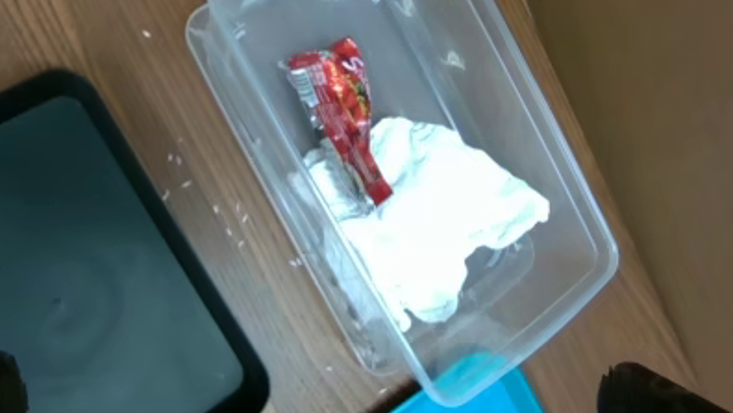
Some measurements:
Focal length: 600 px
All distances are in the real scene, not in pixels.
Query: Quick check: how far is the point at (352, 150) from the point at (430, 58)?
Result: ~4.8 in
Query: Which one is deeper in the image, the point at (302, 178) or the point at (430, 58)?
Result: the point at (430, 58)
Query: Depth of the point at (474, 358) from the viewer?
Result: ~20.0 in
Query: Range to the point at (123, 297)?
Result: ~16.3 in
